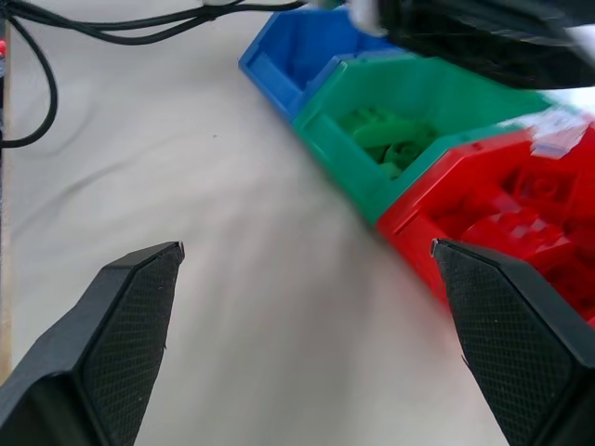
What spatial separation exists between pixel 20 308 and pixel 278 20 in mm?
305

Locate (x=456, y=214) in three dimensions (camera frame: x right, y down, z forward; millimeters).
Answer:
(106, -5, 237)

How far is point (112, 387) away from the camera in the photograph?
6.3 centimetres

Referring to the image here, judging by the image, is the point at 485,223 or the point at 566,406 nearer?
the point at 566,406

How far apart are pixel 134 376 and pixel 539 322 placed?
0.245ft

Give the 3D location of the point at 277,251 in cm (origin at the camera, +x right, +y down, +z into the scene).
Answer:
(-1.0, 2.0, 24.5)

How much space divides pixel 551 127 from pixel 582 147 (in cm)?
3.7

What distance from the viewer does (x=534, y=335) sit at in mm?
63

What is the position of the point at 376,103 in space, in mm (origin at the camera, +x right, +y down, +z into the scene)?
(71, -100, 311)

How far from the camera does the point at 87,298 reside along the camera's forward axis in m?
0.067

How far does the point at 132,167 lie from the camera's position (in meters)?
0.287

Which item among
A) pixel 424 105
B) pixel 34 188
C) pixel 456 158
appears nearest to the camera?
pixel 456 158

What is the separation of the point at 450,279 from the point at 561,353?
0.038 metres

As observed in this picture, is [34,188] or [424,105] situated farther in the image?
[424,105]

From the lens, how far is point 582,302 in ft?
0.686

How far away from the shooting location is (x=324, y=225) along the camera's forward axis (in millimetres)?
264

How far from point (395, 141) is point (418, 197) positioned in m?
0.098

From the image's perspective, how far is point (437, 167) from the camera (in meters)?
0.212

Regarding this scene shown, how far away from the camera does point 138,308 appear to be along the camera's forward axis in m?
0.072

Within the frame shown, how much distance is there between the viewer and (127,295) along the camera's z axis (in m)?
0.068

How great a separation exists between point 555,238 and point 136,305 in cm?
22.1

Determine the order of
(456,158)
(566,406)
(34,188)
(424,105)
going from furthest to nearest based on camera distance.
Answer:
(424,105)
(34,188)
(456,158)
(566,406)

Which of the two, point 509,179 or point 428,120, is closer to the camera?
point 509,179
